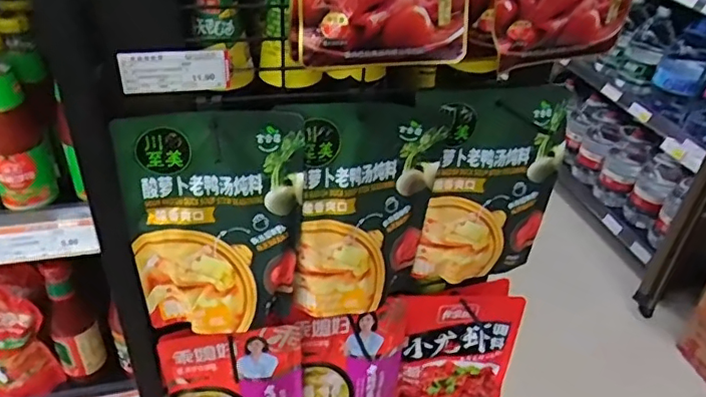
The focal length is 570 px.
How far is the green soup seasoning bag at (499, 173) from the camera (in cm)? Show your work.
Opposite edges: (479, 88), (479, 279)
Physical size: about 22.2 cm
Size in pixels = 279 - 88 = 191 px
Distance = focal length * physical size / size in pixels = 570 * 22.2 / 191 = 66.3 cm
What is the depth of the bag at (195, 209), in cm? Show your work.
Opposite edges: (206, 111), (206, 334)
Physical size: about 23.2 cm
Size in pixels = 334 - 111 = 223 px
Distance = focal length * physical size / size in pixels = 570 * 23.2 / 223 = 59.3 cm
